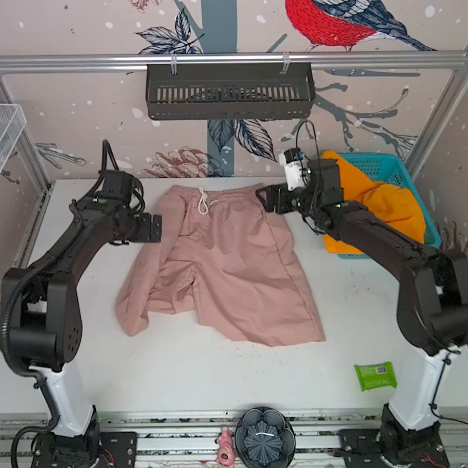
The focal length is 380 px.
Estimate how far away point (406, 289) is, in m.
0.53
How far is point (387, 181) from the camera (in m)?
1.17
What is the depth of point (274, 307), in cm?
91.9
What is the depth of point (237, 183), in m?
1.21
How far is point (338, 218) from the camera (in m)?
0.70
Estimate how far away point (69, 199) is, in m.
1.20
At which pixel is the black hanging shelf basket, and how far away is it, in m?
(284, 91), 0.955 m
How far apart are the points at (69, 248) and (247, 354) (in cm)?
51.0
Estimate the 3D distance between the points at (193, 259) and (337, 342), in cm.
41.0
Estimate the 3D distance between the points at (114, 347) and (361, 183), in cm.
85.1
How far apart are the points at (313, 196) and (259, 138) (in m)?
0.45
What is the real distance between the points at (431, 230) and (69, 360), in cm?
90.7
